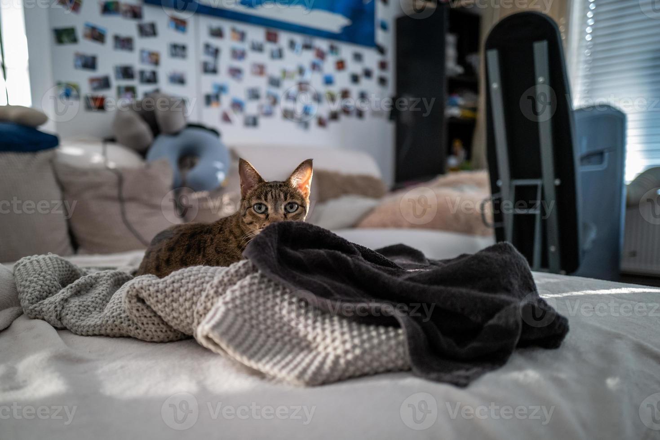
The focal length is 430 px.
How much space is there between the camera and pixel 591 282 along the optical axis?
3.21 ft

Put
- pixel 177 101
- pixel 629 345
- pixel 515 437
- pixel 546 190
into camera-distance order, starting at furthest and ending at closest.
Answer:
pixel 177 101, pixel 546 190, pixel 629 345, pixel 515 437

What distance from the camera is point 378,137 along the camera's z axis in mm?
3506

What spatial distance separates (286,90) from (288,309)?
257cm

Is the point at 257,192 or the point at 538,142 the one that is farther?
the point at 538,142

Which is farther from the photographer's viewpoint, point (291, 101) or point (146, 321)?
point (291, 101)

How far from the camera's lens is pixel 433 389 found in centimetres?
49

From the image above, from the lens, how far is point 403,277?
66 cm

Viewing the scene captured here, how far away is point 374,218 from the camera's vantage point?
2082 mm

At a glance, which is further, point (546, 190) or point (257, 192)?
point (546, 190)

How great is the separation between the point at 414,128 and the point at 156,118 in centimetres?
199

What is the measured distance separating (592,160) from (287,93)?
1.86 meters

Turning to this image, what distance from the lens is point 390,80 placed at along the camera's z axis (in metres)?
3.54

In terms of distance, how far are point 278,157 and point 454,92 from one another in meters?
1.82

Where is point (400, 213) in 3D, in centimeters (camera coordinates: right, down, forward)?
(33, -3, 202)

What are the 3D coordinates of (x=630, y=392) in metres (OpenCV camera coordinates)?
(0.36, 0.21, 0.52)

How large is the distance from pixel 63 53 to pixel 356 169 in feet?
5.50

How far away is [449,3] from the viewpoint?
340 cm

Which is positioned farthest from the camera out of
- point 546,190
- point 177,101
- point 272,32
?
point 272,32

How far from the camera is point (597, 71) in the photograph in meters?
2.88

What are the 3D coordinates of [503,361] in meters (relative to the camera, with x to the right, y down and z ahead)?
(0.22, 0.18, 0.55)

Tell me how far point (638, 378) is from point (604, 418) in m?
0.10

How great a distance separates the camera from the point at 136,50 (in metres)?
2.33
